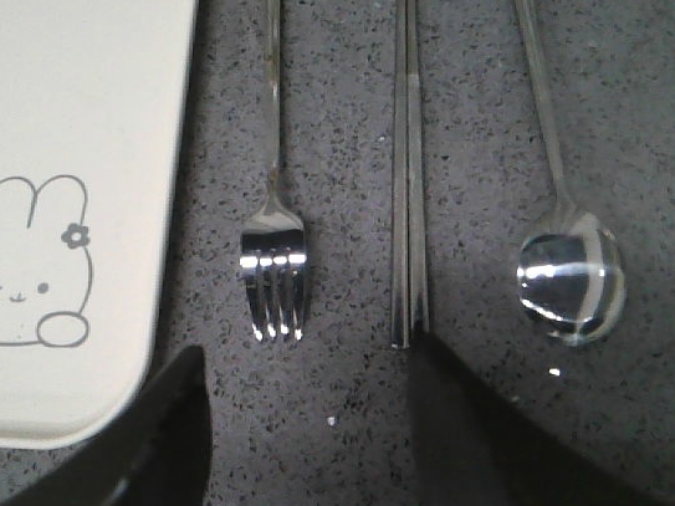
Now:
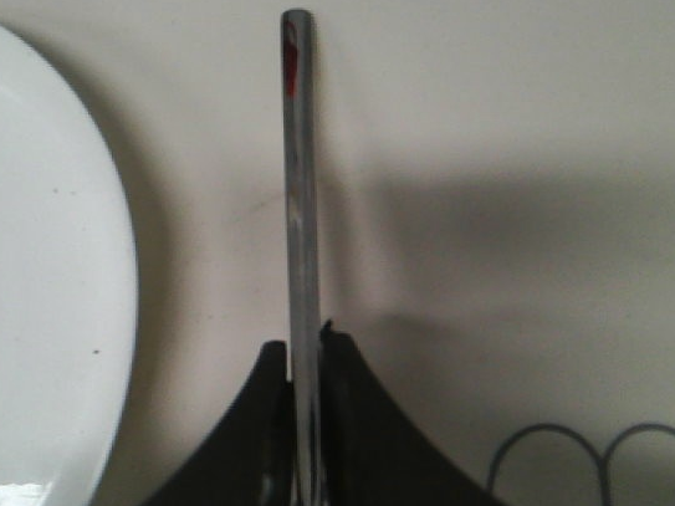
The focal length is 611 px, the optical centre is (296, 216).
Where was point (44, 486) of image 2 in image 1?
out of view
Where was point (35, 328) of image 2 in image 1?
out of view
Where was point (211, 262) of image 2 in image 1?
out of view
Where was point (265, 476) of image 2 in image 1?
on the gripper
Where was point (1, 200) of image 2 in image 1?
out of view
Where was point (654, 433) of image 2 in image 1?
[64, 178]
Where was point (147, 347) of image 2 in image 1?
out of view
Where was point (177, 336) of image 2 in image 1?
out of view
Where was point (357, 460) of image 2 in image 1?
on the gripper
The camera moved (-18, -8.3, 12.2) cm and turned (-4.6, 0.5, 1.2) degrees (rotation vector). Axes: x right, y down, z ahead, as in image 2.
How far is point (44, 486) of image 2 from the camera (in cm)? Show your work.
In image 1: out of view, so can't triangulate
Depth by eye ≈ 14.1 cm
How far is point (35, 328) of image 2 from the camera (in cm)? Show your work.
In image 1: out of view, so can't triangulate
Depth by eye ≈ 15.4 cm
